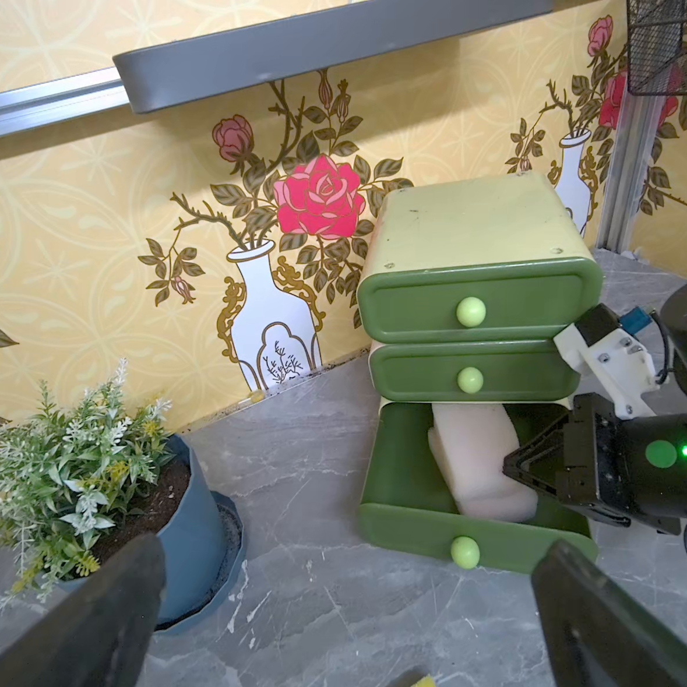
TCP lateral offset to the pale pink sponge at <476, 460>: 12 cm right
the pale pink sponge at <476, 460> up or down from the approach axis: down
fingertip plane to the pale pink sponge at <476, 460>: 21 cm
